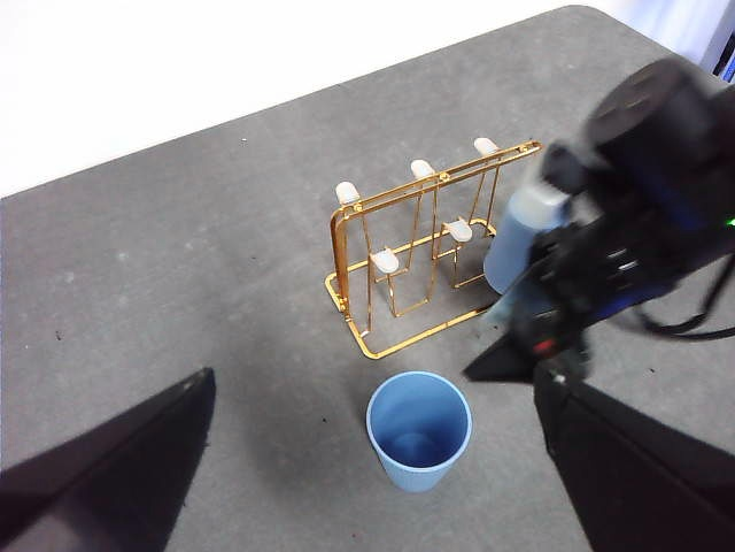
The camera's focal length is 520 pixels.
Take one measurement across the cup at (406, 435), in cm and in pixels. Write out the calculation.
Real span ≈ 8.7 cm
Endpoints: (381, 461), (455, 387)
Span in the image = √((455 − 381)² + (461 − 387)²) = 105 px
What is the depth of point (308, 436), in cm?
52.4
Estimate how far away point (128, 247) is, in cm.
68.1
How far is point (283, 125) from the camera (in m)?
0.830
